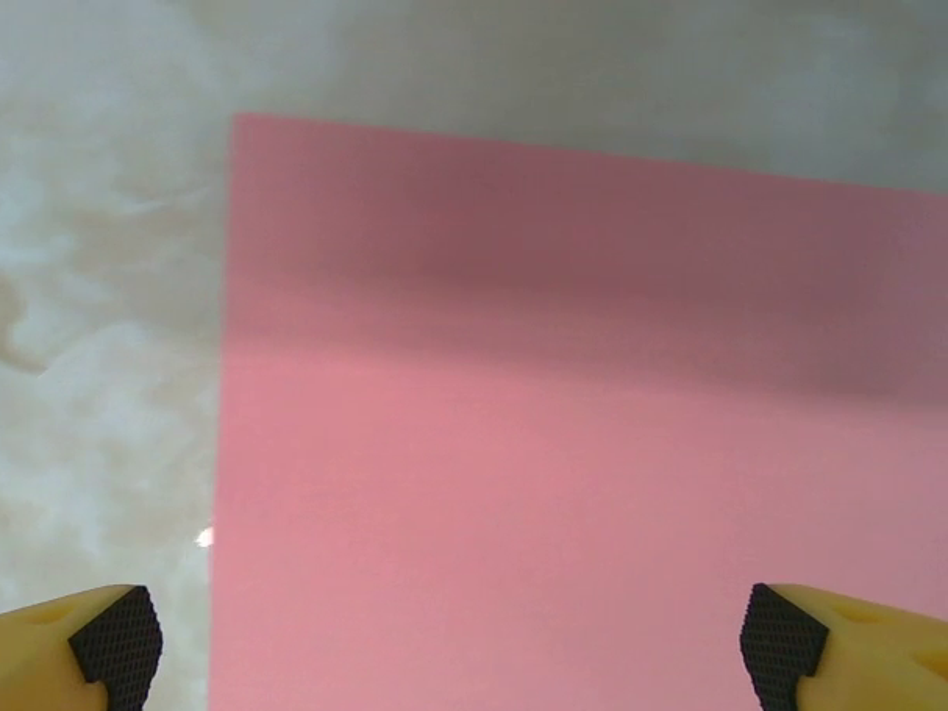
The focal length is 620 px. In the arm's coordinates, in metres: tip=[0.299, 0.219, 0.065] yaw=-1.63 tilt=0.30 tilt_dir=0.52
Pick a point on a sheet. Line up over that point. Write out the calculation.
Sheet: at (573, 455)
Going straight down, the gripper lands at: (490, 479)
Gap right in the image ≈ 0.021 m
Gap up in the image ≈ 0.007 m
Image right, in the arm's axes = (cos(yaw), sin(yaw)) = (cos(-1.63), sin(-1.63)) = (-0.059, -0.998)
Image up, in the arm's axes = (-sin(yaw), cos(yaw)) = (0.998, -0.059)
Move = gap right * image right + gap up * image up = 0.021 * (-0.059, -0.998) + 0.007 * (0.998, -0.059) = (0.006, -0.021) m
New position = tip + move = (0.299, 0.219) + (0.006, -0.021) = (0.305, 0.198) m
Distance to move = sqrt(0.006^2 + (-0.021)^2) = 0.022 m
Lined up already (within 0.02 m)? 0.022 >= 0.02, so no
